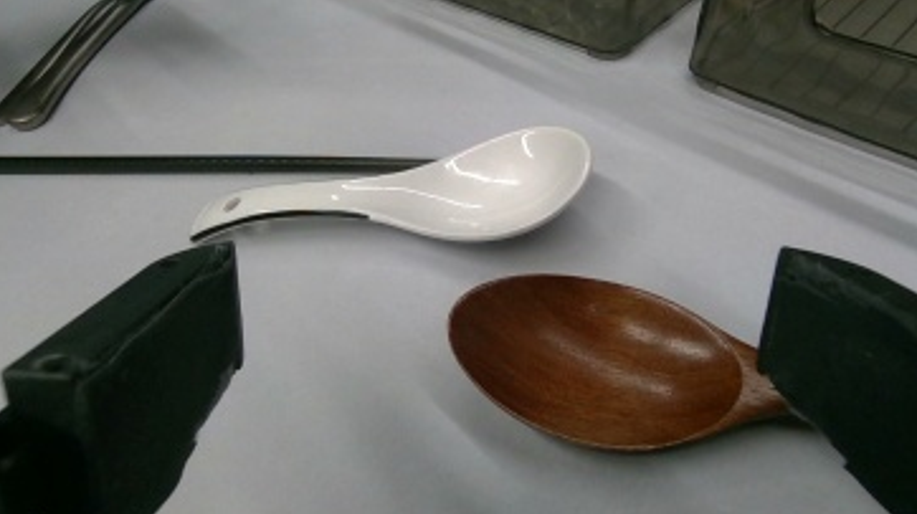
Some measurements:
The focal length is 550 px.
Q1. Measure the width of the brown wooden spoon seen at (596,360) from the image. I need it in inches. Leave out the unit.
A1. 1.5

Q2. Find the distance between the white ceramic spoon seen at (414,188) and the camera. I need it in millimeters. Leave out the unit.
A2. 173

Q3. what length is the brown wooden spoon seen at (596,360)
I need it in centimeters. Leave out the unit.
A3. 7.3

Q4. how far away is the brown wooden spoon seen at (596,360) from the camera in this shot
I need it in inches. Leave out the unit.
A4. 5.0

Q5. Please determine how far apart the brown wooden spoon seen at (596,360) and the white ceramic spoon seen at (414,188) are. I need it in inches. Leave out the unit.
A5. 3.0

